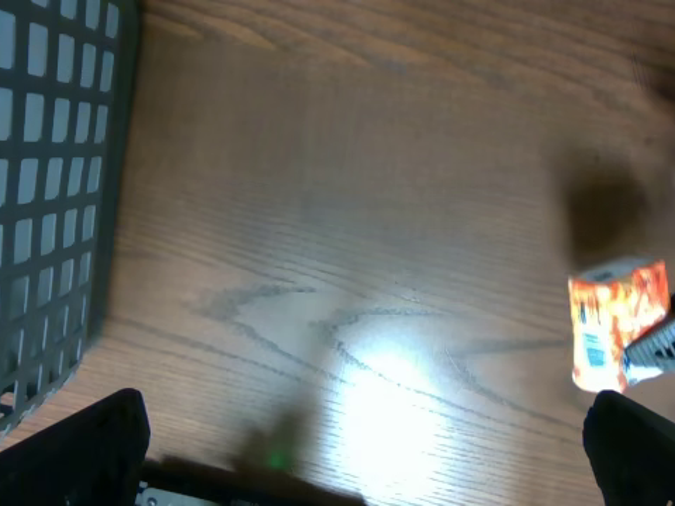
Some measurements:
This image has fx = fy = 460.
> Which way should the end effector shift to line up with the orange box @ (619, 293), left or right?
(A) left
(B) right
B
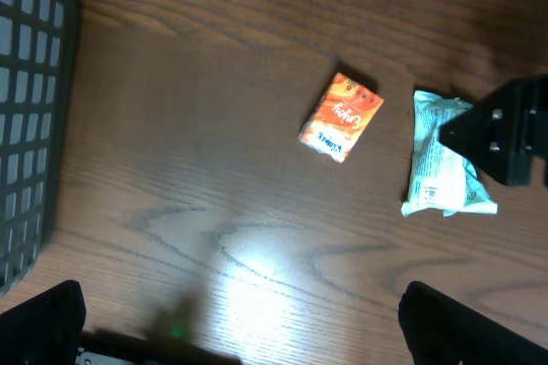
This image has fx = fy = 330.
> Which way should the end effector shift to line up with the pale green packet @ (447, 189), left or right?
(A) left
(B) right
B
